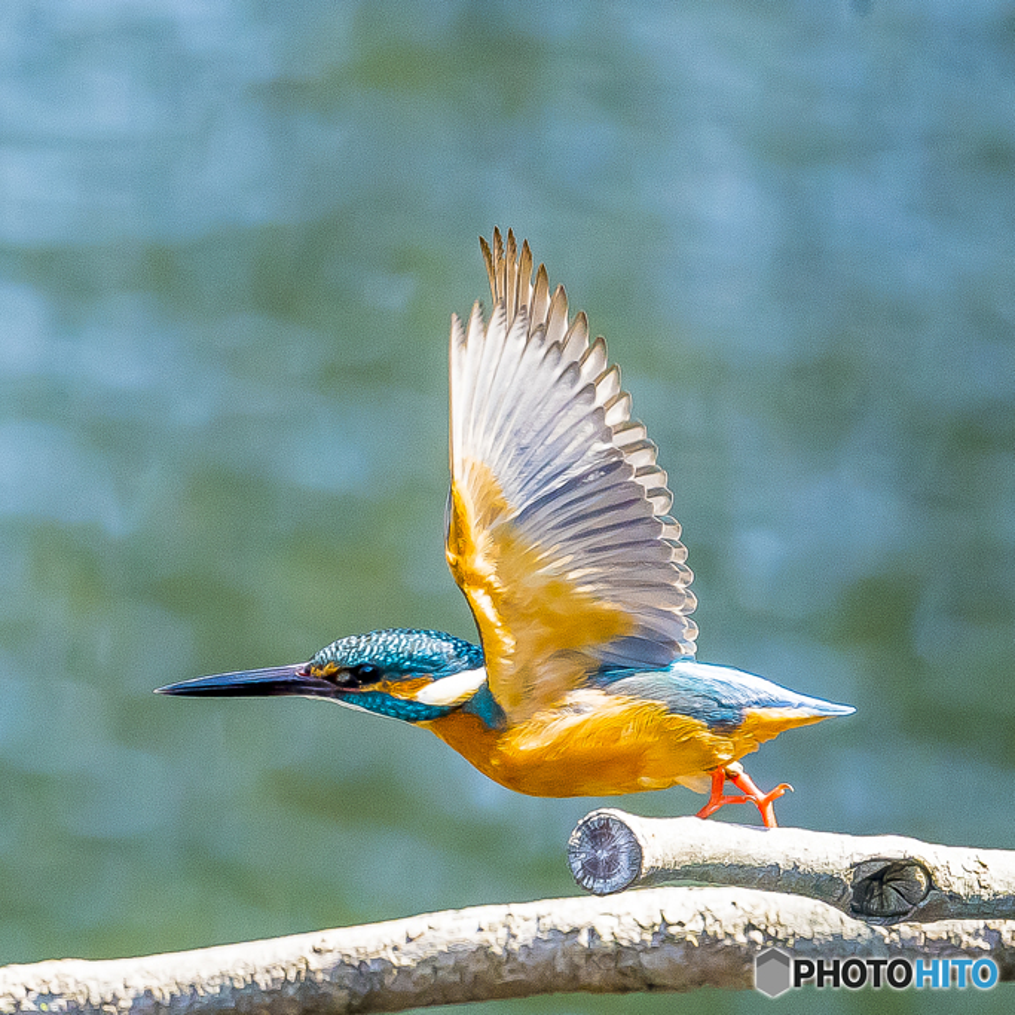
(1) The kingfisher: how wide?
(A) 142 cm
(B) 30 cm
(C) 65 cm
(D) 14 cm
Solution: (D)
